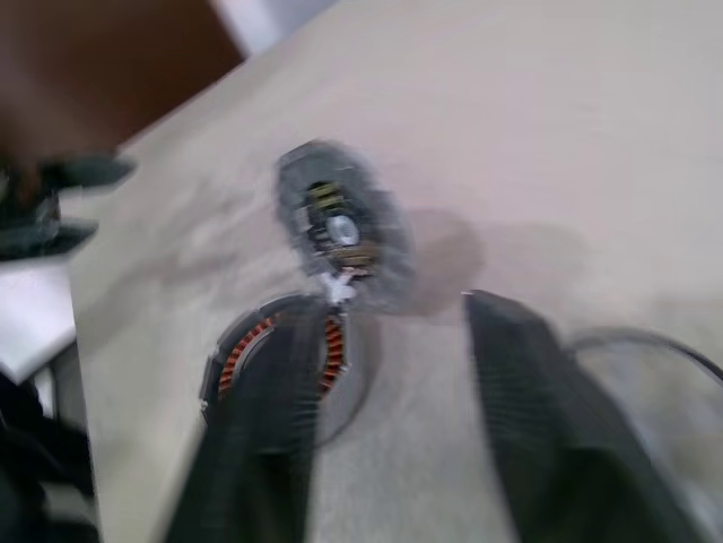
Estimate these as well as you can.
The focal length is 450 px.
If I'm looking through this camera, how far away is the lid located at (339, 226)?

~22.0 cm

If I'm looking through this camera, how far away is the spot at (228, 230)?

~39.3 cm

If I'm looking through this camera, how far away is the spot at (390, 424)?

~21.2 cm

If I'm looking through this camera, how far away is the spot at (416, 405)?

~21.3 cm

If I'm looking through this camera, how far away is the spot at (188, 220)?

~43.8 cm

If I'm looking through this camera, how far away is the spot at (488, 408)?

~8.3 cm

